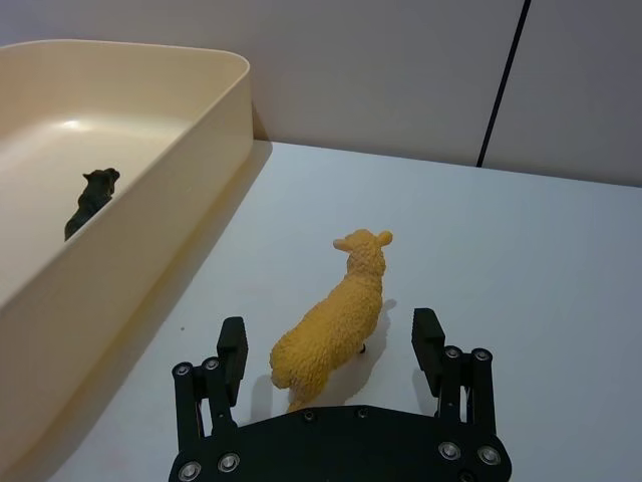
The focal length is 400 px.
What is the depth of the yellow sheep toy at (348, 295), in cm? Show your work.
Physical size ≈ 8.8 cm
Opposite edges: (292, 394), (385, 231)
Apparent size = √((385 - 292)² + (394 - 231)²) = 188 px
Distance from the camera = focal length · physical size / apparent size = 400 · 8.8 / 188 = 18.7 cm
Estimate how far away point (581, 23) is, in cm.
26.2
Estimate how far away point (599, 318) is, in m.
0.234
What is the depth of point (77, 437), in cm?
18.4
